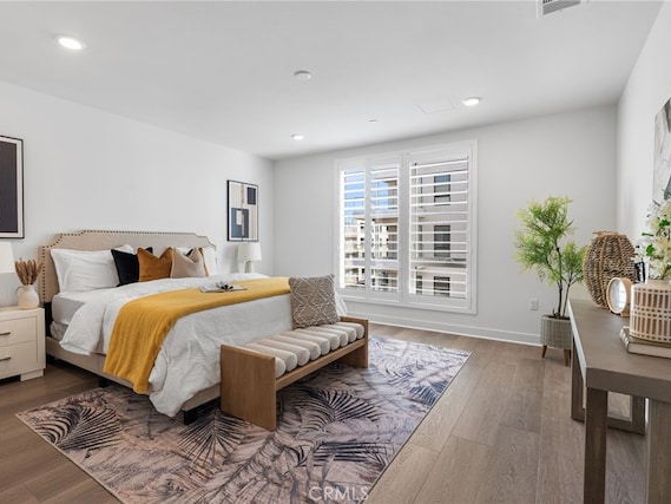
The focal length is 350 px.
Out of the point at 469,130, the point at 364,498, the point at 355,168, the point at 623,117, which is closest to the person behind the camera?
the point at 364,498

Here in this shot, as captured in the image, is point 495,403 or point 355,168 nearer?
point 495,403

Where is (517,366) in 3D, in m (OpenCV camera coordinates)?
(1.66, 1.05, 3.23)

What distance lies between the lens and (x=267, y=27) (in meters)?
2.19

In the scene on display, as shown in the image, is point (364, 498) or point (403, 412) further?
point (403, 412)

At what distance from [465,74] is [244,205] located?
11.6 ft

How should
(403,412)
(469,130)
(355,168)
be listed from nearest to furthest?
1. (403,412)
2. (469,130)
3. (355,168)

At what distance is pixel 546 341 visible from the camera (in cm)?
337

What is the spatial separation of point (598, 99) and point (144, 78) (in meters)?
4.13

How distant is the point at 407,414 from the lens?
2.32 metres

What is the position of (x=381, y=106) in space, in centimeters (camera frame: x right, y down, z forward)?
(46, -146, 351)

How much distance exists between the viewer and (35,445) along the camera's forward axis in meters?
1.90

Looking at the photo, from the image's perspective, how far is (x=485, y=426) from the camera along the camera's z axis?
7.16ft

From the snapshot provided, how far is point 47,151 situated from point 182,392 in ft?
9.03

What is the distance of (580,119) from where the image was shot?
11.9 feet

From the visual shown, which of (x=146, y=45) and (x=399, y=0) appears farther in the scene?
(x=146, y=45)

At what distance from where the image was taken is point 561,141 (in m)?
3.73

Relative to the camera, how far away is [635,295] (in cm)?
137

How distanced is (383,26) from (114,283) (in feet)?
10.6

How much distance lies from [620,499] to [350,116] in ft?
11.6

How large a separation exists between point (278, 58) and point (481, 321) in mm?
3497

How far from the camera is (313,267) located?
5.47 meters

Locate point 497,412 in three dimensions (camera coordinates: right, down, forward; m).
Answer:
(1.08, 1.07, 2.35)
